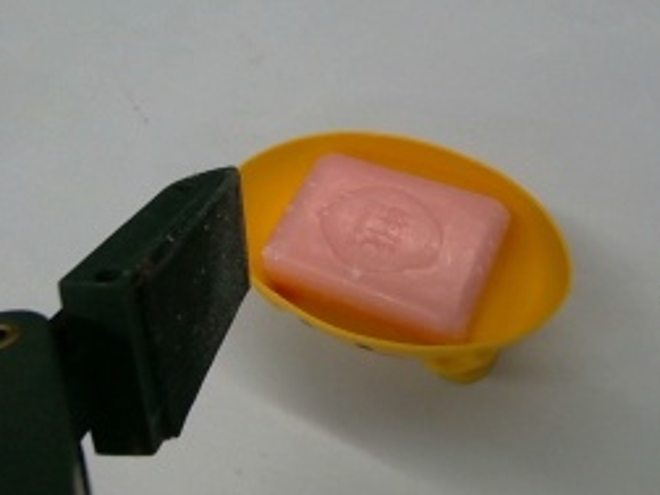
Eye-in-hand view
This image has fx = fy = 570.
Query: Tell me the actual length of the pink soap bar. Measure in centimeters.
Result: 7.4
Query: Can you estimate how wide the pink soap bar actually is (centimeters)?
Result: 5.1
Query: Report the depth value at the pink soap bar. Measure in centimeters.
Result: 18.8
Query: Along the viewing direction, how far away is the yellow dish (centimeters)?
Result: 19.1
